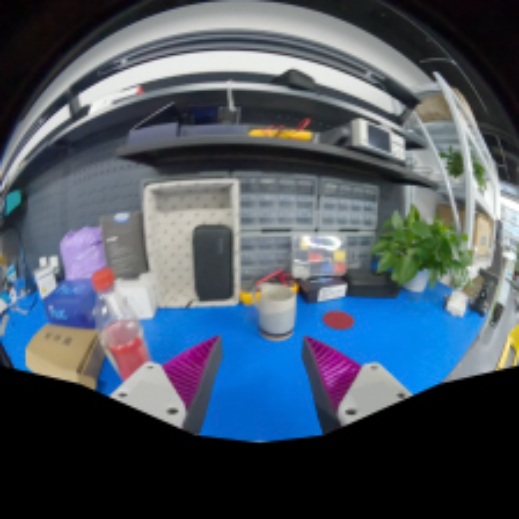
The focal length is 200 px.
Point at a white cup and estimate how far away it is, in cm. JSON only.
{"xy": [279, 311], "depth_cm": 40.4}
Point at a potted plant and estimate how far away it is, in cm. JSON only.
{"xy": [425, 249], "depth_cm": 50.3}
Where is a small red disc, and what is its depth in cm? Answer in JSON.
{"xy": [339, 318], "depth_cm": 50.1}
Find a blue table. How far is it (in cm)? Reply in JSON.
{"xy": [256, 399], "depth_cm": 27.1}
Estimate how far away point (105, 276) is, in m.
0.173
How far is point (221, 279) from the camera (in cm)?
55.3
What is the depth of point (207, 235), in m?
0.505
